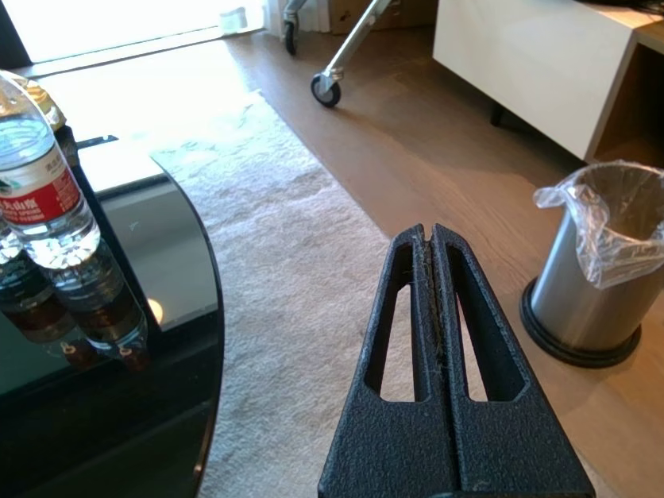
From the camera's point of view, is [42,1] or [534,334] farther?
[42,1]

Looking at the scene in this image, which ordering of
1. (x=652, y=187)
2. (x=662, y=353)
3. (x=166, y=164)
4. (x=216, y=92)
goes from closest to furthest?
(x=652, y=187)
(x=662, y=353)
(x=166, y=164)
(x=216, y=92)

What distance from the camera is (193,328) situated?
17.98 inches

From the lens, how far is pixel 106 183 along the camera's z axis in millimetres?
602

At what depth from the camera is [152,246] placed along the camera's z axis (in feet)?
1.744

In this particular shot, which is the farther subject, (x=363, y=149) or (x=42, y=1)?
(x=42, y=1)

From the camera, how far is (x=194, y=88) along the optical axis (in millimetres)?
1665

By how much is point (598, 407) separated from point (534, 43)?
0.832 m

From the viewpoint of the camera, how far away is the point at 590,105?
1104 mm

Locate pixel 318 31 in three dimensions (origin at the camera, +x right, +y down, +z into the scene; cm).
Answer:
(-4.5, -81.8, 200.3)

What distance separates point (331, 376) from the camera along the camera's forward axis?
0.913 meters

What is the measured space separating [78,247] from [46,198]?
0.057 m

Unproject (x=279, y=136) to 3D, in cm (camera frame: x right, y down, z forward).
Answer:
(-14.2, -30.8, 146.6)

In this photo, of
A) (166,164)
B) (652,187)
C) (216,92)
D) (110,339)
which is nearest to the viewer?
(110,339)

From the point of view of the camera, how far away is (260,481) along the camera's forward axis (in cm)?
78.8

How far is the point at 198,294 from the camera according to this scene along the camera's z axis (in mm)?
482

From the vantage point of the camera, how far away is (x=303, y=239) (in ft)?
3.840

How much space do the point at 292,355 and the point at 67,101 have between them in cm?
114.5

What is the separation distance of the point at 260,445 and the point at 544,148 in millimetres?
1097

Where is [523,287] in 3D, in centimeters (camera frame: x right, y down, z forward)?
(40.3, 8.2, 105.6)

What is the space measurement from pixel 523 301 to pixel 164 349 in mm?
764

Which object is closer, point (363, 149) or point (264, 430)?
point (264, 430)

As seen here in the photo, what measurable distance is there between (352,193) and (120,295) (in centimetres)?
85.8
